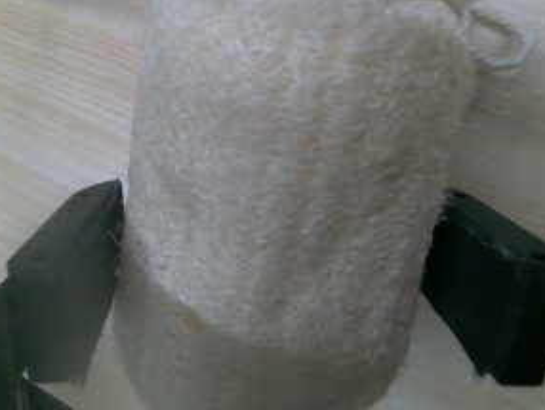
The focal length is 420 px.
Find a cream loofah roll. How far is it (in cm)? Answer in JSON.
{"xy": [305, 88], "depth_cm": 5.7}
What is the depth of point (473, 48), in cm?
9.7
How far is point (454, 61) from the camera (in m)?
0.061
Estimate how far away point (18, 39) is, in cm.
14.3
